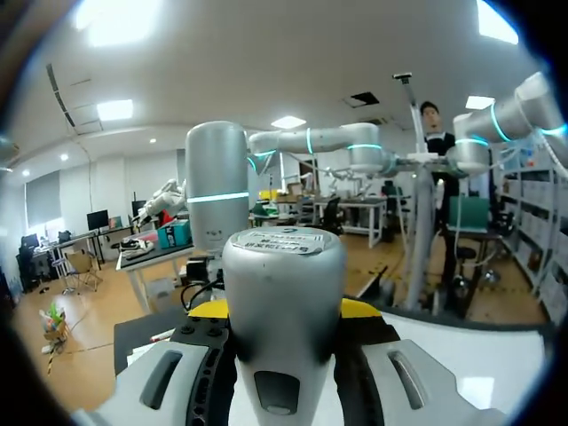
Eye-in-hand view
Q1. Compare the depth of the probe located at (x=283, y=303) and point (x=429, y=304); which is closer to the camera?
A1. The probe located at (x=283, y=303).

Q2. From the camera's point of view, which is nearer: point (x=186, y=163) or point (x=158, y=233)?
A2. Point (x=186, y=163).

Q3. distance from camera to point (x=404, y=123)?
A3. 364.4 centimetres.

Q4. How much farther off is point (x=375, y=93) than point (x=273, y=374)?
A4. 233.7 centimetres.

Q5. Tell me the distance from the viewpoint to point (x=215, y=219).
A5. 24.2 centimetres.

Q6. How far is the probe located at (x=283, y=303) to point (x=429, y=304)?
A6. 145.9 centimetres.

